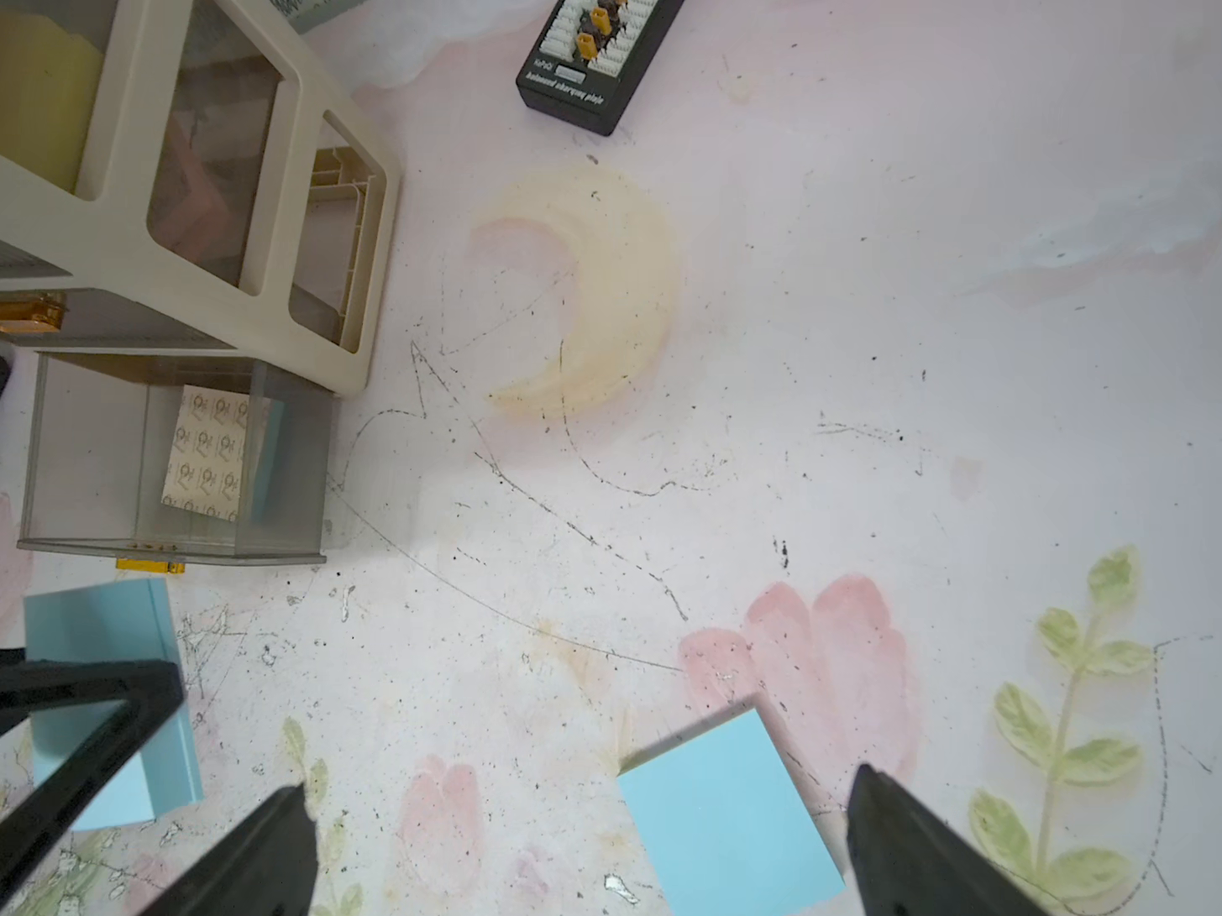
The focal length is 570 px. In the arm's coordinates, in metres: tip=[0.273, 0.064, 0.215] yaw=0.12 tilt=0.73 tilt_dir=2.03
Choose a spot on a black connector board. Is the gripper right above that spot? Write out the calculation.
Black connector board: pixel (598, 44)
Spot straight below the gripper: (693, 689)
Gap right in the image ≈ -0.041 m
Gap up in the image ≈ 0.345 m
Image right, in the arm's axes = (cos(yaw), sin(yaw)) = (cos(0.12), sin(0.12)) = (0.993, 0.120)
Image up, in the arm's axes = (-sin(yaw), cos(yaw)) = (-0.120, 0.993)
Move = gap right × image right + gap up × image up = -0.041 × (0.993, 0.120) + 0.345 × (-0.120, 0.993) = (-0.082, 0.338) m
New position = tip + move = (0.273, 0.064) + (-0.082, 0.338) = (0.191, 0.402) m
Length of the move = √((-0.082)² + 0.338²) = 0.348 m
Lined up (within 0.02 m)? 0.348 ≥ 0.02, so no
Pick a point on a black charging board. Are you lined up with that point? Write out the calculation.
Black charging board: pixel (564, 89)
Spot straight below the gripper: (693, 689)
Gap right in the image ≈ -0.061 m
Gap up in the image ≈ 0.320 m
Image right, in the arm's axes = (cos(yaw), sin(yaw)) = (cos(0.12), sin(0.12)) = (0.993, 0.120)
Image up, in the arm's axes = (-sin(yaw), cos(yaw)) = (-0.120, 0.993)
Move = gap right × image right + gap up × image up = -0.061 × (0.993, 0.120) + 0.320 × (-0.120, 0.993) = (-0.099, 0.310) m
New position = tip + move = (0.273, 0.064) + (-0.099, 0.310) = (0.174, 0.374) m
Length of the move = √((-0.099)² + 0.310²) = 0.325 m
Lined up (within 0.02 m)? 0.325 ≥ 0.02, so no
